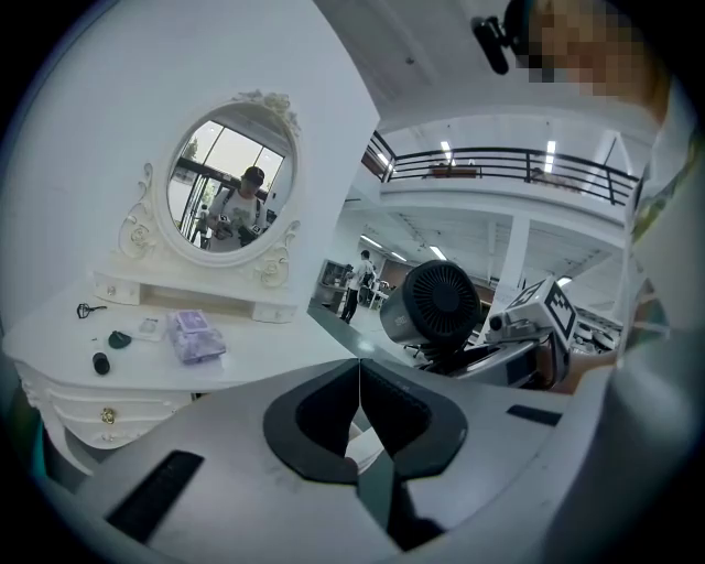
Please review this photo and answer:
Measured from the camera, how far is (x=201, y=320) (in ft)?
1.01

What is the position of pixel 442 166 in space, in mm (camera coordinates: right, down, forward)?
(1598, -2075, 2500)

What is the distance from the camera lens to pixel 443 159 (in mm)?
2472

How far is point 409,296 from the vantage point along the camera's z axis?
120 mm

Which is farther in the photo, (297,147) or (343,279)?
(343,279)

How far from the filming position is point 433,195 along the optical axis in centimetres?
234.0

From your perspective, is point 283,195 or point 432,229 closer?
point 283,195

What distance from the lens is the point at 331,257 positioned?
13.396ft

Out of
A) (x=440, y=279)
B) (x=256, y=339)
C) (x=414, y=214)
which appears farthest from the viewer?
(x=414, y=214)

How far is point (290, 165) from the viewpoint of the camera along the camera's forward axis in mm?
602

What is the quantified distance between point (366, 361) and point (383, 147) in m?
4.16

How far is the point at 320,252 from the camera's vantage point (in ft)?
2.77

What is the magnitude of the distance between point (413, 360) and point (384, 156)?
4.34m

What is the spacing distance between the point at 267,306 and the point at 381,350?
108.15 inches

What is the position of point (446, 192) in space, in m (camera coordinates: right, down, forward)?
(1.405, -1.347, 2.192)

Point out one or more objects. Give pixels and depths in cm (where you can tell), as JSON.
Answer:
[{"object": "oval mirror", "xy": [227, 181]}, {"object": "hair dryer", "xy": [441, 306], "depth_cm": 11.8}, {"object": "purple wrapped packet", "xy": [193, 333]}]

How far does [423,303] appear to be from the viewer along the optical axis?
0.12 m

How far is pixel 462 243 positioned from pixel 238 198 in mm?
4453
